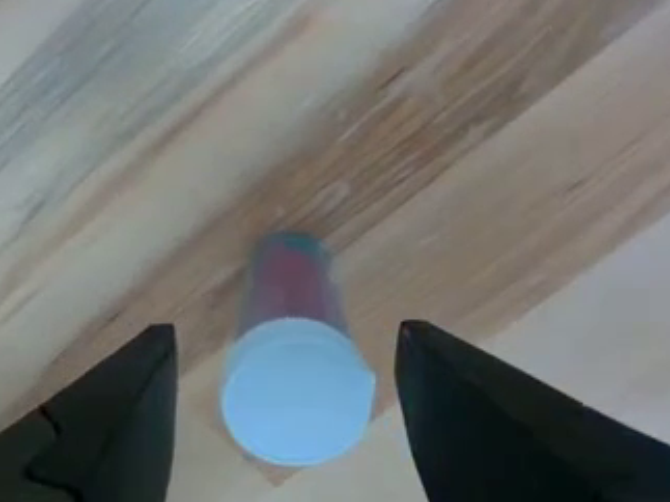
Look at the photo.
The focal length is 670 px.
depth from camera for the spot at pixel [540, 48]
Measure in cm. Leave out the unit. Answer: 16.3
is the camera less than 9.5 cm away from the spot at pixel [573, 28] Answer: No.
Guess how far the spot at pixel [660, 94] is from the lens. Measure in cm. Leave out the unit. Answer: 16.9
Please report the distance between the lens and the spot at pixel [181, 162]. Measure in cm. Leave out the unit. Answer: 16.3
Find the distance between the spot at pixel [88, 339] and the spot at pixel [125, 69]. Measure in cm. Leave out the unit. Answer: 7.3
